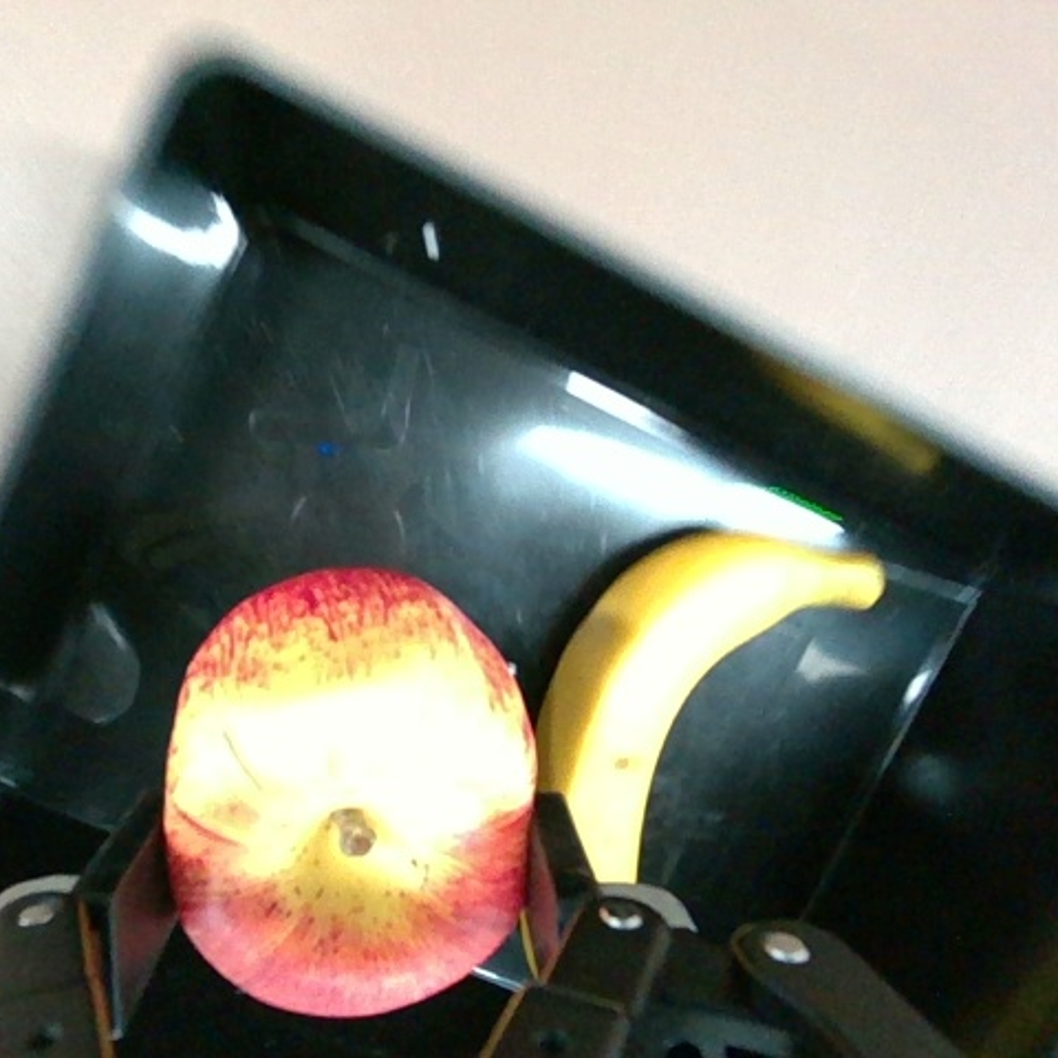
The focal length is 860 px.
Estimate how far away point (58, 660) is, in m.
0.294
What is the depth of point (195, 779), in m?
0.135
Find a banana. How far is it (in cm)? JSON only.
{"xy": [699, 596], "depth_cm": 27.1}
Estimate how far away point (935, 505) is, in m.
0.265
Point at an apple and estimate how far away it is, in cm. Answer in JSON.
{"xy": [351, 765], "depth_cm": 13.5}
